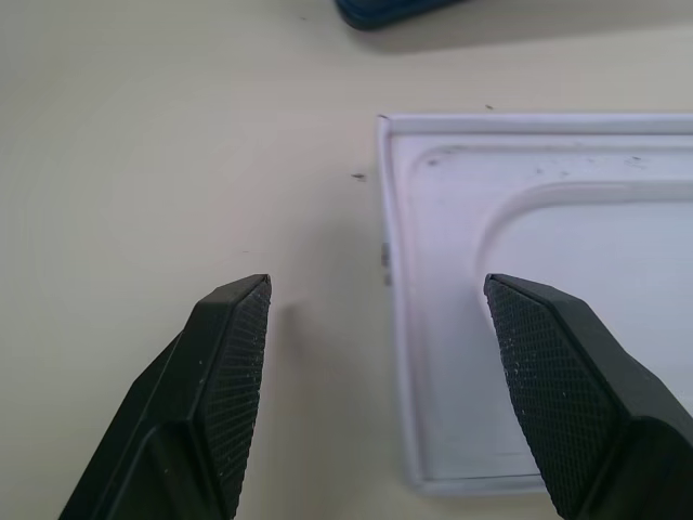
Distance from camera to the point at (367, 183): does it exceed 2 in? yes
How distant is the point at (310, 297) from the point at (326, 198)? roughly 1.2 in
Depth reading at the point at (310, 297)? roughly 4.4 in
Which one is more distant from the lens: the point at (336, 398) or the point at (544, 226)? the point at (544, 226)
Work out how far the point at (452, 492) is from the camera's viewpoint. roughly 3.6 in
